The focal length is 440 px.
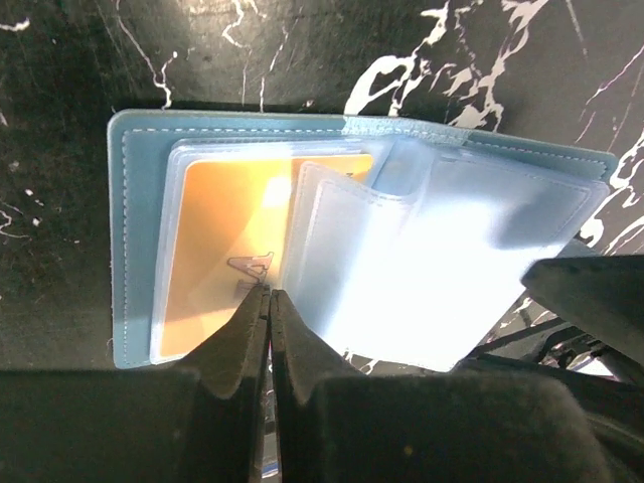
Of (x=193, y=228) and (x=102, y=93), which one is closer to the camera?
(x=102, y=93)

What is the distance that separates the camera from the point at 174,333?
5.68 inches

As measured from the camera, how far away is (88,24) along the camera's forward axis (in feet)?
0.251

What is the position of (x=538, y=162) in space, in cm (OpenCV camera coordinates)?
(6.7, -2.5, 14.4)

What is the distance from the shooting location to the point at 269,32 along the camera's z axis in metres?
0.093

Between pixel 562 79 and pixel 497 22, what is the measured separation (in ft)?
0.137

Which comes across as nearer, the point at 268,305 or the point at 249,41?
the point at 249,41

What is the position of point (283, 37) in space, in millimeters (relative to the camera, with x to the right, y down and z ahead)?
(-9, -45, 95)

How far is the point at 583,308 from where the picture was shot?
0.463ft

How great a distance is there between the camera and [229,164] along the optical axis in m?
0.108

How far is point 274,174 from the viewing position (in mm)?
116

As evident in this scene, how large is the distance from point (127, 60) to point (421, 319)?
13.9 centimetres

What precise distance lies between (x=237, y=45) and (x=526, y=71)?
0.091 meters

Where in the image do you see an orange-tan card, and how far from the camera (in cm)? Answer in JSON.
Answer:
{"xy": [218, 252], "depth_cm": 12.6}

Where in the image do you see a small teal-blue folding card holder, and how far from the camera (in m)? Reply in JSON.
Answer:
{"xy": [131, 252], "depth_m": 0.115}

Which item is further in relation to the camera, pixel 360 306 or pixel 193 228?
pixel 360 306

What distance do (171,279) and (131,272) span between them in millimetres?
12

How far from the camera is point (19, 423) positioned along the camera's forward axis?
28mm

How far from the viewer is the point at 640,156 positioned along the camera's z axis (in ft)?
0.676
